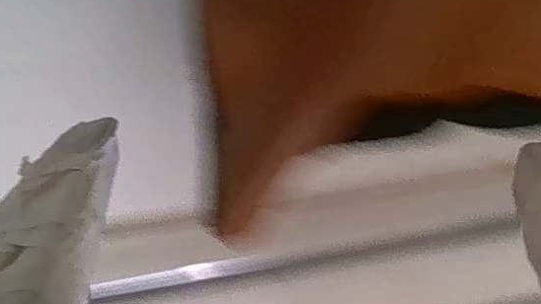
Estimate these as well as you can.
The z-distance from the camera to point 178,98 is 25.1 centimetres.
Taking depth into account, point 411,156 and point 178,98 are 10.6 centimetres apart.
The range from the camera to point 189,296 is 26.4 centimetres.
